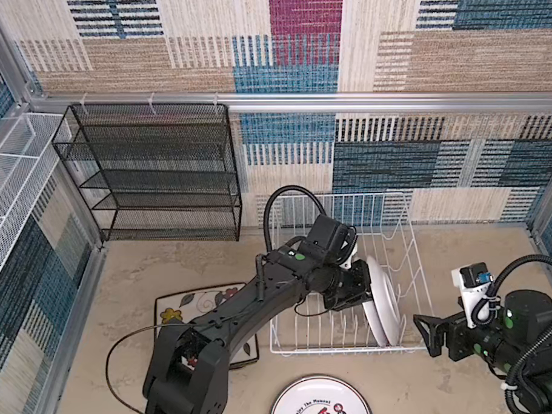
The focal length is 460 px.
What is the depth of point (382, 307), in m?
0.900
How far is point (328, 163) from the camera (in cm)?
111.4
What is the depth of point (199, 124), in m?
1.011
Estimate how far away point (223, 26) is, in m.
0.851
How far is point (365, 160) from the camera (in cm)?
111.2
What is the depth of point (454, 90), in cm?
96.8
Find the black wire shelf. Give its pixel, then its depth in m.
(145, 171), 1.112 m
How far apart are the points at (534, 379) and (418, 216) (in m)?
0.736
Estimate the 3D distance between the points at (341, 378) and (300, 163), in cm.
51.9
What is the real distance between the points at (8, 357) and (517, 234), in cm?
123.2
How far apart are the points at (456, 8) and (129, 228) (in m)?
0.918
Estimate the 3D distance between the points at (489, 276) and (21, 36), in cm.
93.3
